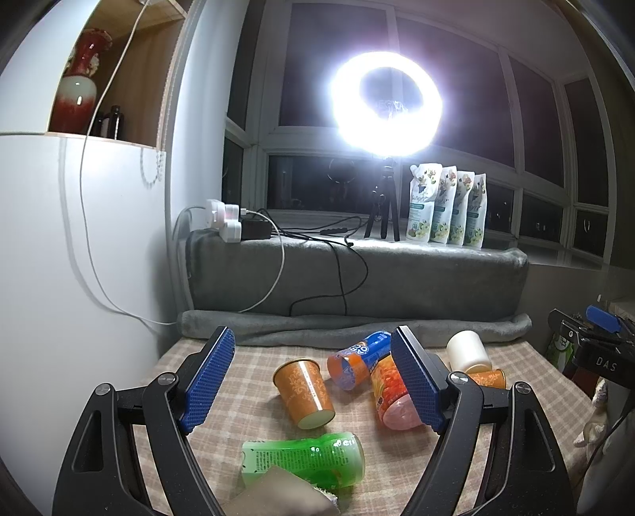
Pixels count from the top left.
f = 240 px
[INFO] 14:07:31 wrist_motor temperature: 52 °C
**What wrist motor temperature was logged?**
The logged wrist motor temperature was 52 °C.

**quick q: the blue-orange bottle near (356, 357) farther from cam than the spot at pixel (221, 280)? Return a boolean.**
false

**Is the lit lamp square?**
No, it's ring-shaped.

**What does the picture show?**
A gripper with blue pads reaches over a checked cloth strewn with cups and drink containers, with a bright light and a row of pouches by the windows behind.

